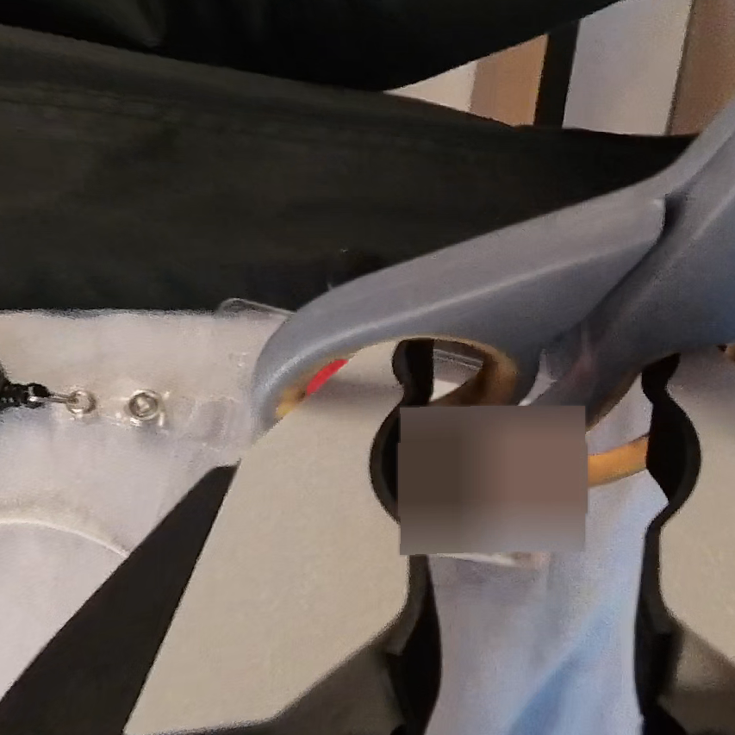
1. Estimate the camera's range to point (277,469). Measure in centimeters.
9.8 cm
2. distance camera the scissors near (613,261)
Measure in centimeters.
9.2 cm
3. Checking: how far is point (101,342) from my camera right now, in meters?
0.268 m
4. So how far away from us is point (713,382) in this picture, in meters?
0.098 m
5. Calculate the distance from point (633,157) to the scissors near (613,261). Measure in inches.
8.2 in
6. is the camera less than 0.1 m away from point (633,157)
No
